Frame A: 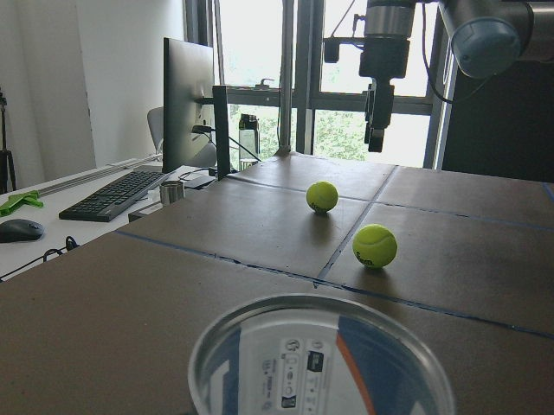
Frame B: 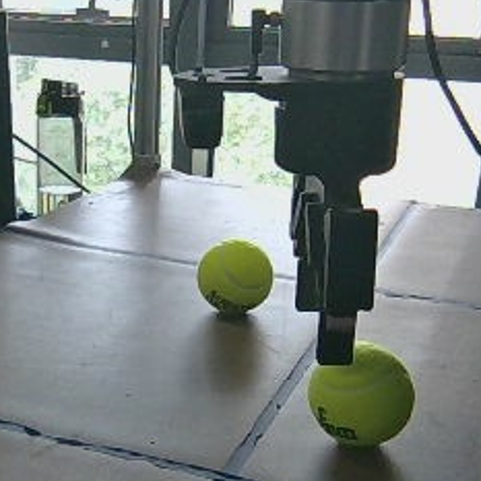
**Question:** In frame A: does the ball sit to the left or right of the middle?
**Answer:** right

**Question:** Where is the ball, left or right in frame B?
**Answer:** right

